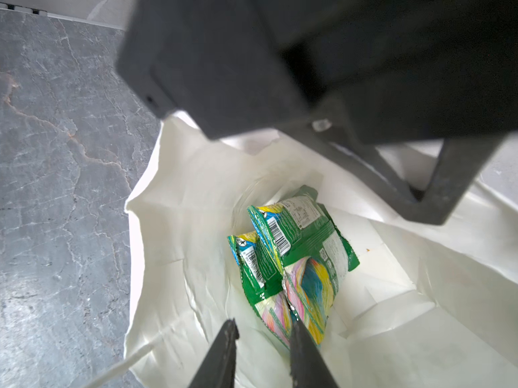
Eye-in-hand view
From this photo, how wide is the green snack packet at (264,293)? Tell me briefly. I'd say 3.4 cm.
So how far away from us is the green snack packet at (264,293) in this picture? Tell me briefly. The green snack packet at (264,293) sits about 20.5 cm away.
